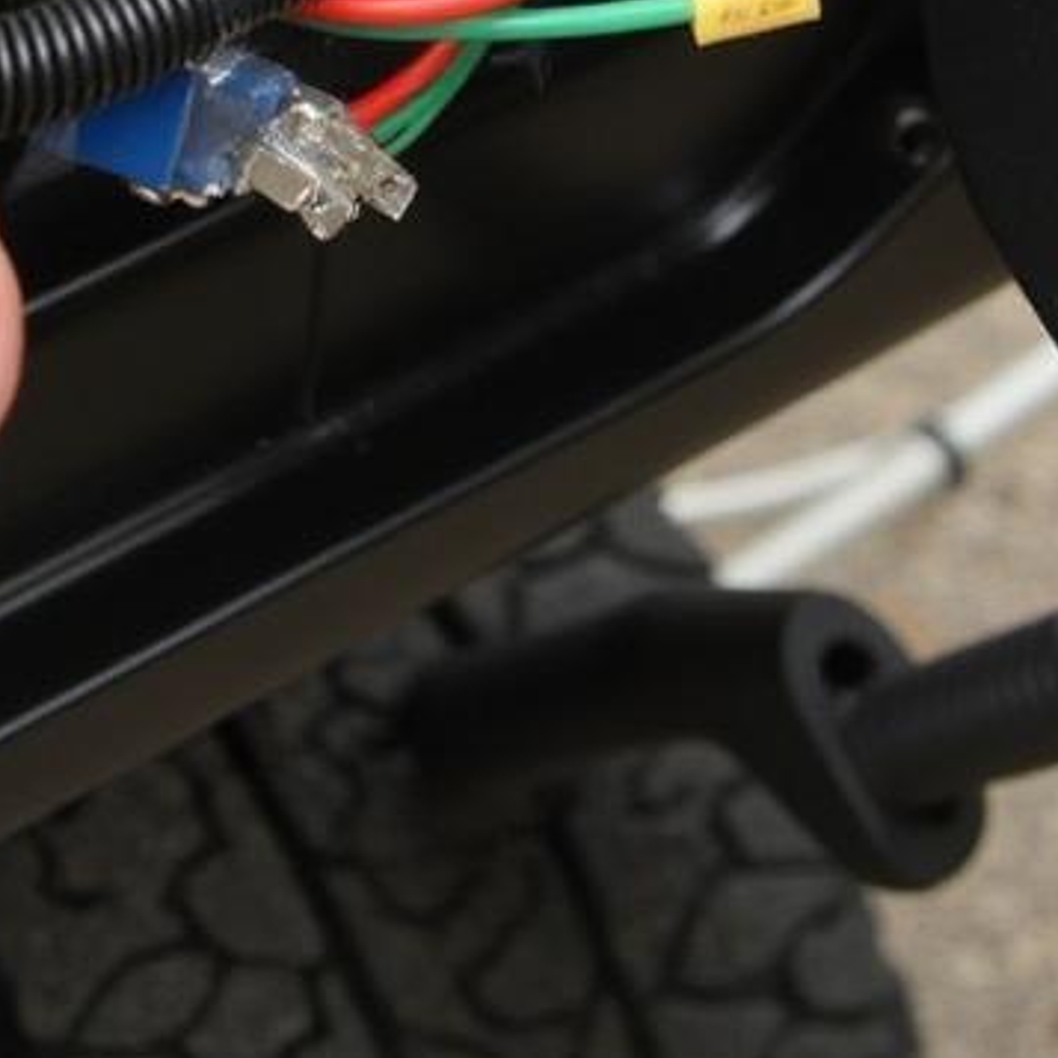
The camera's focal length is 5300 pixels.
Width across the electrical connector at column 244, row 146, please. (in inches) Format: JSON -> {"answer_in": 0.6}
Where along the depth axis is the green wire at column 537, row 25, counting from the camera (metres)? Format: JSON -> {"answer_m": 0.534}
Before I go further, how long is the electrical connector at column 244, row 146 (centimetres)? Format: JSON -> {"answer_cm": 3.6}
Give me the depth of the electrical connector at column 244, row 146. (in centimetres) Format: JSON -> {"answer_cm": 51.6}
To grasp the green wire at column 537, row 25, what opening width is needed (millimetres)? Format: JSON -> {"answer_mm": 3}
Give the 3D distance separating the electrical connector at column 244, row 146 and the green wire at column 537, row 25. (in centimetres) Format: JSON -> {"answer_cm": 3.6}
